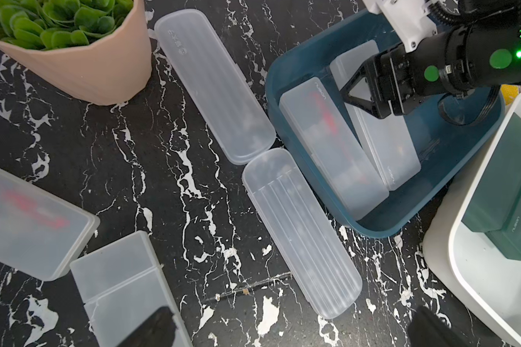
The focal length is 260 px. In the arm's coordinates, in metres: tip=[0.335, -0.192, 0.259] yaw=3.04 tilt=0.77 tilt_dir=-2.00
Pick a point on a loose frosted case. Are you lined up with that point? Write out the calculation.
Loose frosted case: at (297, 233)
Where the gripper would land if it went straight down: (236, 268)
Offset right in the image ≈ 0.076 m
Offset up in the image ≈ 0.041 m
Image right, in the arm's axes = (cos(yaw), sin(yaw)) = (cos(3.04), sin(3.04)) = (-0.995, 0.101)
Image up, in the arm's axes = (-sin(yaw), cos(yaw)) = (-0.101, -0.995)
Move = offset right × image right + offset up × image up = 0.076 × (-0.995, 0.101) + 0.041 × (-0.101, -0.995) = (-0.080, -0.033) m
New position = tip + move = (0.335, -0.192) + (-0.080, -0.033) = (0.255, -0.225) m
Distance to move = √((-0.080)² + (-0.033)²) = 0.087 m
Lined up (within 0.02 m)? 0.087 ≥ 0.02, so no
